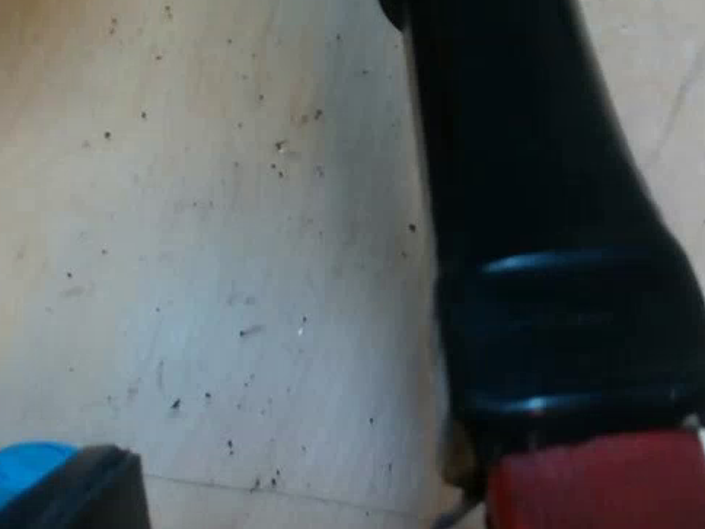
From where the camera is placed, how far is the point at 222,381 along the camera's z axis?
0.235 meters

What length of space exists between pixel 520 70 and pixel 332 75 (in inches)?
6.28

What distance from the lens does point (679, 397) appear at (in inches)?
3.26

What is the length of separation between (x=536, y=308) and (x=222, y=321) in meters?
0.162

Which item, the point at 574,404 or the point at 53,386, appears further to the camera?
the point at 53,386

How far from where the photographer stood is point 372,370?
0.230 metres

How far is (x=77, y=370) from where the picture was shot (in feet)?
0.788

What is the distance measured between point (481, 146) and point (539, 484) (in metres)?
0.038

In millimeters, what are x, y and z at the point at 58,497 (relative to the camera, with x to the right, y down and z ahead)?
(-33, 26, 100)

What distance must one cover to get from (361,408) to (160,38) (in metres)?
0.125

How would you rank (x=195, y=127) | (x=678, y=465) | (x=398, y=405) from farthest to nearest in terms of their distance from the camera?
(x=195, y=127) → (x=398, y=405) → (x=678, y=465)

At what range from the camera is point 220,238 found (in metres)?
0.247

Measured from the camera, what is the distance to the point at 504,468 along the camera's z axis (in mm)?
84

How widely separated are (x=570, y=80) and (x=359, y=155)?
0.148m

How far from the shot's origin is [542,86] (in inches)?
4.00

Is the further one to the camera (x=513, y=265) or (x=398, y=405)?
(x=398, y=405)

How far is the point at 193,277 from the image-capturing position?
244 millimetres

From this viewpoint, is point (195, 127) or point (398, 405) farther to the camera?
point (195, 127)

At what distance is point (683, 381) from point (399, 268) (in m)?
0.156

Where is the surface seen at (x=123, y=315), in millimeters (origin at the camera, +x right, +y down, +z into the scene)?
(-62, 14, 243)

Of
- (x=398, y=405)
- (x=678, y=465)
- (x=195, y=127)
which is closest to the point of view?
(x=678, y=465)

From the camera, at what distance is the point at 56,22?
0.273 metres

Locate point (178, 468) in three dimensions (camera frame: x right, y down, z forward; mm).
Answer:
(-45, 53, 229)
